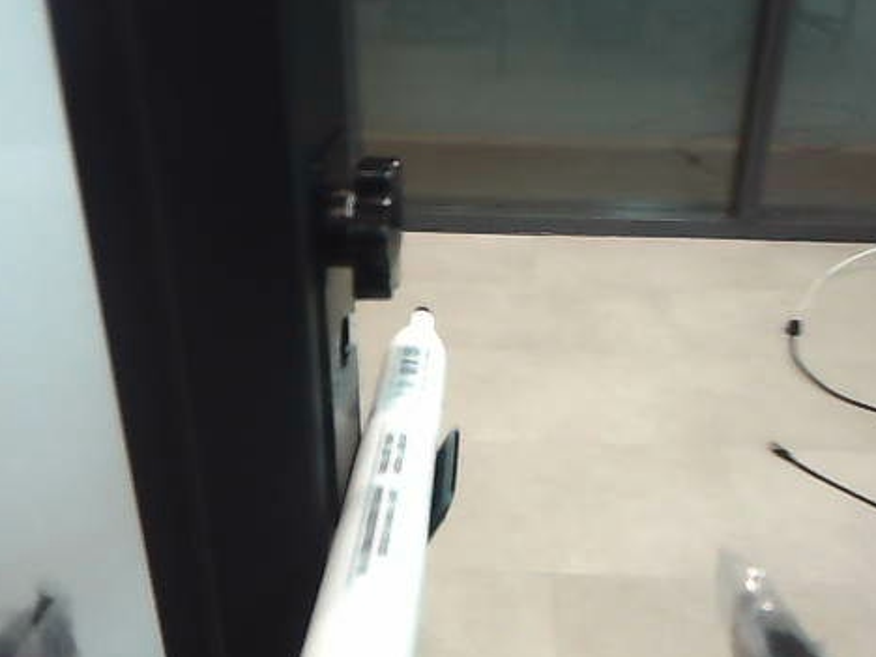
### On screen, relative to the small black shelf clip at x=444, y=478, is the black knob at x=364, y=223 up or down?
up

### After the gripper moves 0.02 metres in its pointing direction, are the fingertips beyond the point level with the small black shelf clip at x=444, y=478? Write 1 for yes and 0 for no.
0

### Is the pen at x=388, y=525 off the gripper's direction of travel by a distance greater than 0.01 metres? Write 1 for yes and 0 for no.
1

